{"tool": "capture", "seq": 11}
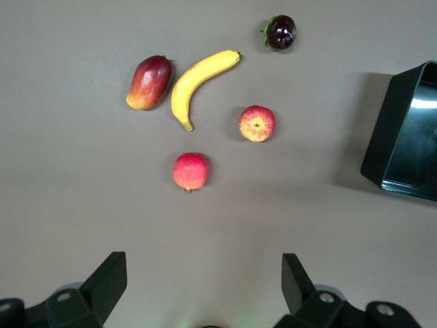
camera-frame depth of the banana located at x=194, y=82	53.6cm
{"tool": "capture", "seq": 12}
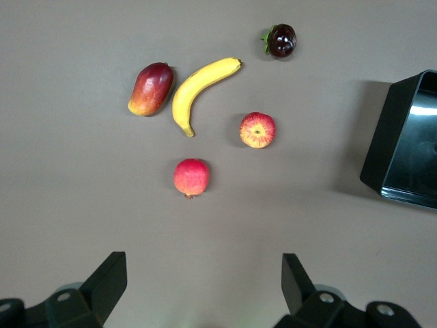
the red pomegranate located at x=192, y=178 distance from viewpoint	54.9cm
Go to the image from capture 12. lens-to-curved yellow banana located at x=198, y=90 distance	54.5cm
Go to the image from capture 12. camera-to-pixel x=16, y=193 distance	63.7cm
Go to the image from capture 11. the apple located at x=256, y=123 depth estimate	52.2cm
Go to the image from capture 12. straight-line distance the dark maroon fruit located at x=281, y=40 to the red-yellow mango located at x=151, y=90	27.2cm
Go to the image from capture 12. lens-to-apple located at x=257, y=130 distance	52.7cm
